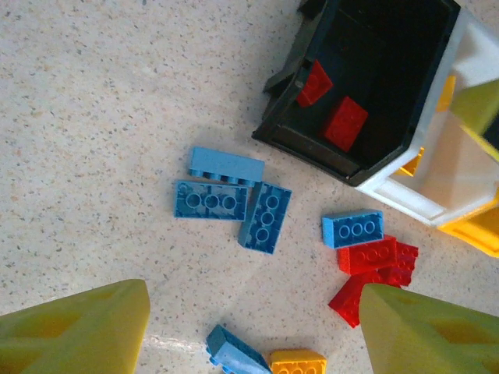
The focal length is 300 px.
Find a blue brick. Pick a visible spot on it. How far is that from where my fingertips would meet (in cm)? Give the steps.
Where the fingertips would meet: pixel (253, 298), depth ≈ 9.3 cm
Blue brick: pixel (260, 229), depth ≈ 28.3 cm
Ahead = object depth - fingertip depth = 28.3 - 9.3 = 19.0 cm
Right of the fingertips ≈ 0.9 cm
Down from the fingertips ≈ 0.6 cm
Total distance = √(ahead² + right² + down²) = √(19.0² + 0.9² + 0.6²) = 19.0 cm
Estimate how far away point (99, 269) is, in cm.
26.1
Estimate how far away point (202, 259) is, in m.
0.29
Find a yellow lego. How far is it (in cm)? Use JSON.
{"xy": [293, 361], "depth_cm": 30.4}
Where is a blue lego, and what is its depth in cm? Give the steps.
Location: (212, 164)
Edge pixels: (191, 160), (262, 174)
Apparent size = √((262 - 191)² + (174 - 160)²) = 72 px
Real size ≈ 6.3 cm
Distance from the camera = focal length × real size / apparent size = 300 × 6.3 / 72 = 26.2 cm
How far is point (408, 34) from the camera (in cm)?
30.3
